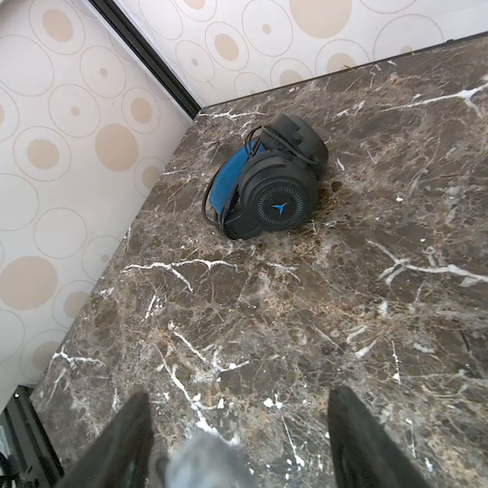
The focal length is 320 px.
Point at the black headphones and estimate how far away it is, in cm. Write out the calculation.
Pixel: (263, 187)
Edges: (228, 237), (314, 131)
Apparent size = sqrt((314 - 228)^2 + (237 - 131)^2) = 136 px
Physical size: about 17.2 cm
Distance = focal length * physical size / apparent size = 320 * 17.2 / 136 = 40.5 cm
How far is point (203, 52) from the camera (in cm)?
71.0
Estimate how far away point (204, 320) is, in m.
0.440
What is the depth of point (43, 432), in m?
0.531
